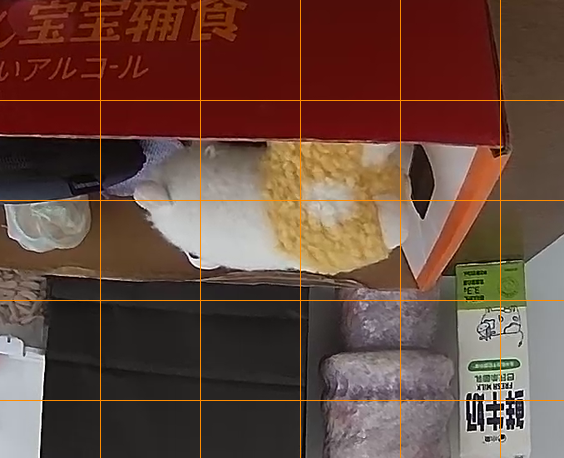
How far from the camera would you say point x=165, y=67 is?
19.9 cm.

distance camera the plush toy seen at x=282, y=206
25.2 cm.

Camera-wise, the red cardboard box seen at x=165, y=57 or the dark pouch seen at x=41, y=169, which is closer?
The red cardboard box.

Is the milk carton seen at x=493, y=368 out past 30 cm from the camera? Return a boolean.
True

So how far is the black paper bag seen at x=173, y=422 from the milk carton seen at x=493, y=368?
31.4 cm.

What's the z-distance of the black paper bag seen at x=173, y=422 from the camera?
56.8 cm.

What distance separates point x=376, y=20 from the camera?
20.0 cm.

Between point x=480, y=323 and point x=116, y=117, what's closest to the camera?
Point x=116, y=117.

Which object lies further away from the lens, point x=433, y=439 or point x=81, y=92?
Point x=433, y=439.

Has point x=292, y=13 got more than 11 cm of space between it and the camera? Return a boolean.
True

